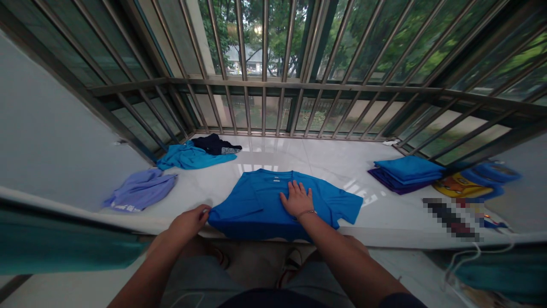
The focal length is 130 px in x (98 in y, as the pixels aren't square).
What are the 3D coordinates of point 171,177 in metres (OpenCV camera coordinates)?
(-0.428, 0.162, 0.579)

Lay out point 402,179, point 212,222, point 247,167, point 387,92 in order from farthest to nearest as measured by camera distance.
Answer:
point 247,167 > point 387,92 > point 402,179 > point 212,222

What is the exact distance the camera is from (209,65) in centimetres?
172.9

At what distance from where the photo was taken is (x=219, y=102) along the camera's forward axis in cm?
209.3

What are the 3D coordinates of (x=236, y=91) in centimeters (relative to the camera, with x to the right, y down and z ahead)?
(-19.0, -44.4, 76.1)

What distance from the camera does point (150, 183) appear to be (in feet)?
1.686

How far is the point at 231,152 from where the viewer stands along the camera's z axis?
2.546 feet

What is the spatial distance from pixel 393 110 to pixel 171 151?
145.6 centimetres

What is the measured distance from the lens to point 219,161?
725 millimetres

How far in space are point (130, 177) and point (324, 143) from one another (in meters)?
1.110

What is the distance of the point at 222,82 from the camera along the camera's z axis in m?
0.676

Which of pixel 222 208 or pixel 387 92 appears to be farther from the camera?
pixel 387 92

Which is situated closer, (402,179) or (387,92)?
(402,179)

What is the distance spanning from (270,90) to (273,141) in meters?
0.464

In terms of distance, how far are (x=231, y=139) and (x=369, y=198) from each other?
1354 millimetres

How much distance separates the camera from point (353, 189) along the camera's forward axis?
4.676 feet

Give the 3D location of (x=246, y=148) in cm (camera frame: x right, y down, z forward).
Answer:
(-19.3, -1.0, 112.6)

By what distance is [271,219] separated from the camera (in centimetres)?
47.3

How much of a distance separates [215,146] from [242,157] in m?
0.493

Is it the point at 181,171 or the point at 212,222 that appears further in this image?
the point at 181,171

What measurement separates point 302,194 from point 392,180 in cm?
43.6

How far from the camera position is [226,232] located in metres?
0.677

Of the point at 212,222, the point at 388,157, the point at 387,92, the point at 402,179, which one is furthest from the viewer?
the point at 388,157
